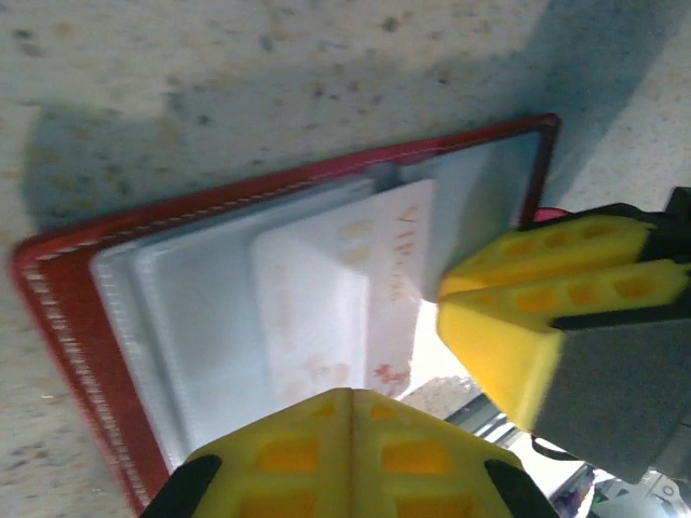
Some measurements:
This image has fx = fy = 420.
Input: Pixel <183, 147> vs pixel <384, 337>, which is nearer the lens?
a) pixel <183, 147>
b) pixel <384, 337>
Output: a
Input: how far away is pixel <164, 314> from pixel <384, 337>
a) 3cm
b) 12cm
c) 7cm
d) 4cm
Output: c
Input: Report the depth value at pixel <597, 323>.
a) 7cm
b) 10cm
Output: b
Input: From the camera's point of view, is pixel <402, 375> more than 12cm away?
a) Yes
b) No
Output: a
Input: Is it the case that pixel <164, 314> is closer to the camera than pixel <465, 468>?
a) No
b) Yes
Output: a
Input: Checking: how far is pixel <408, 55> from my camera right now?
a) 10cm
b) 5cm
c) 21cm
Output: a
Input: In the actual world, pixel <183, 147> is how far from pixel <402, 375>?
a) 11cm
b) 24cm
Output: a
